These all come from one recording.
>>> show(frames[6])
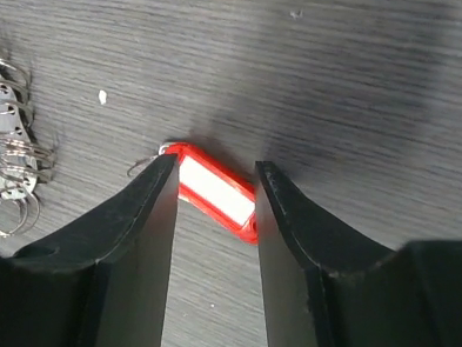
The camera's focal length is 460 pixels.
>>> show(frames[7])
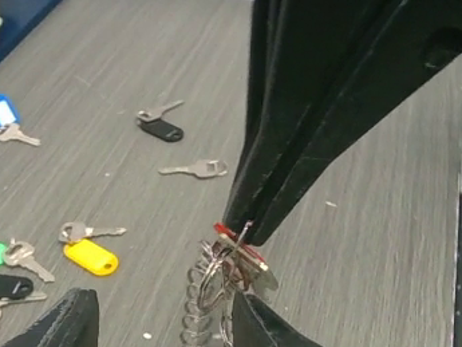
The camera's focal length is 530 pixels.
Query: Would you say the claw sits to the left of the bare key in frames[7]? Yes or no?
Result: yes
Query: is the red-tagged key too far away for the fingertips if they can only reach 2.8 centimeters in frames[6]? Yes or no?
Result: no
